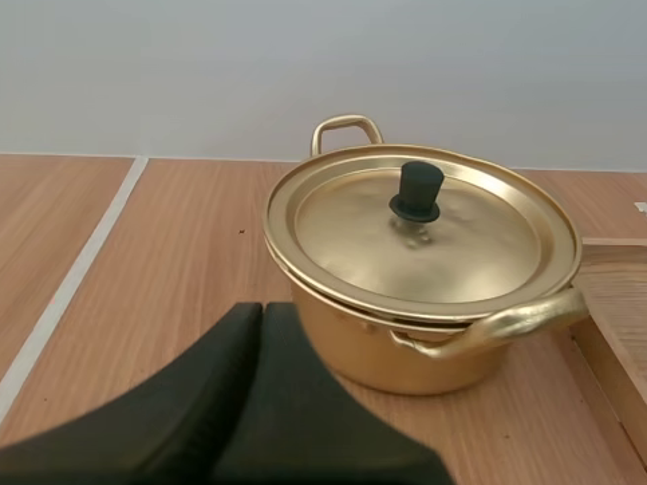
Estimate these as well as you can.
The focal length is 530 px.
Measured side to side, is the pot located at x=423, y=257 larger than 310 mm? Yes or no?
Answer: no
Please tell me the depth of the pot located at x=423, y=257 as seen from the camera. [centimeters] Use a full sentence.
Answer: The camera sees the pot located at x=423, y=257 at a depth of 25.9 cm.
